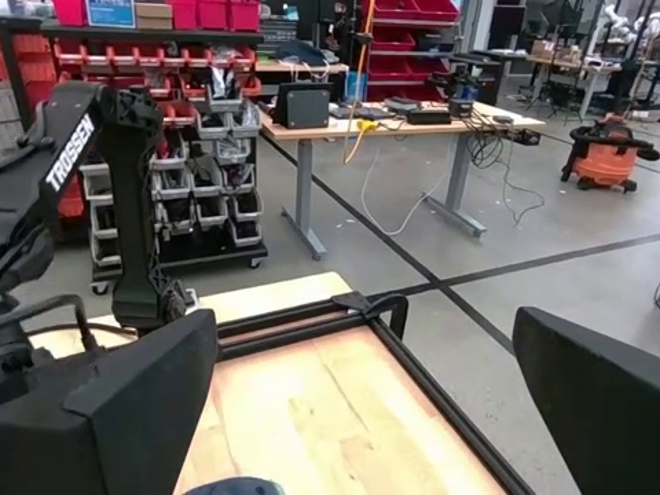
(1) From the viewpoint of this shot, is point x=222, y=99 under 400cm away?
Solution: yes
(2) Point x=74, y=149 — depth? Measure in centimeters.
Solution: 40.5cm
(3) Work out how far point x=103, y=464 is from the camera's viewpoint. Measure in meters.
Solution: 0.061m
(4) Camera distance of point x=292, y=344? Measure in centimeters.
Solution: 76.1cm
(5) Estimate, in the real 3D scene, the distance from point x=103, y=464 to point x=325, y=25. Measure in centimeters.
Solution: 508.7cm
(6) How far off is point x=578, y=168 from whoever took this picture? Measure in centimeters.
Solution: 393.1cm
